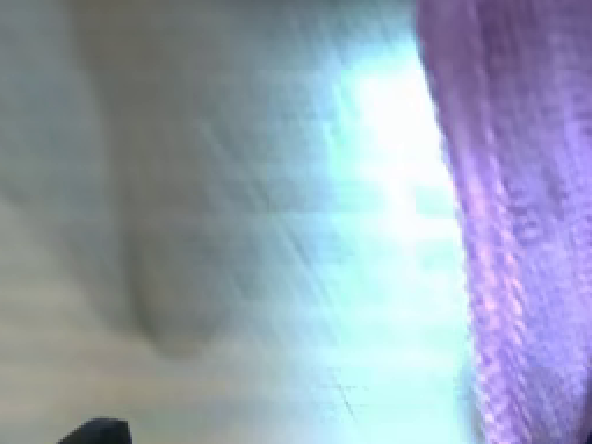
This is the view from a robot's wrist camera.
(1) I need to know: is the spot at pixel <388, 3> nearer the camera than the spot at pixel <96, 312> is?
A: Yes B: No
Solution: A
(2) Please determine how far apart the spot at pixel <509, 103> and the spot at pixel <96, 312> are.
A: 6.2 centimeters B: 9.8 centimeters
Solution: A
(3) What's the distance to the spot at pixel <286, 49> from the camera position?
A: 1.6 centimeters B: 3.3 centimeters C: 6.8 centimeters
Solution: C
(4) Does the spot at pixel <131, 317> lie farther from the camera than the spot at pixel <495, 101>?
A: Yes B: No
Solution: A
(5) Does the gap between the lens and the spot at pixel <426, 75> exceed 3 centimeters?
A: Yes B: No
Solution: A
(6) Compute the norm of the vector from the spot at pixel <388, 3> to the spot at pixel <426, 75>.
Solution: 0.8 centimeters
